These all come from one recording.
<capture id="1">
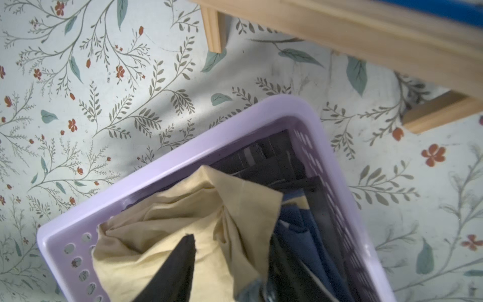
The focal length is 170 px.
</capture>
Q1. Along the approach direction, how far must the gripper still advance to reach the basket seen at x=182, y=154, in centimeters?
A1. ~3 cm

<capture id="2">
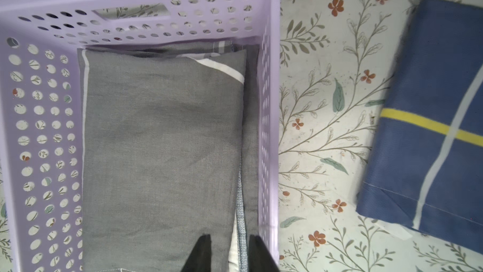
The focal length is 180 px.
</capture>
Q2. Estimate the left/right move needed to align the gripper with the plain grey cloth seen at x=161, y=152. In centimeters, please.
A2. Left 8 cm

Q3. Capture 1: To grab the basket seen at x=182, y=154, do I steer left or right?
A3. Left

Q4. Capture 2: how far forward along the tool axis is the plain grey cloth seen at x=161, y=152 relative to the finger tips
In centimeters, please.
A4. ~10 cm

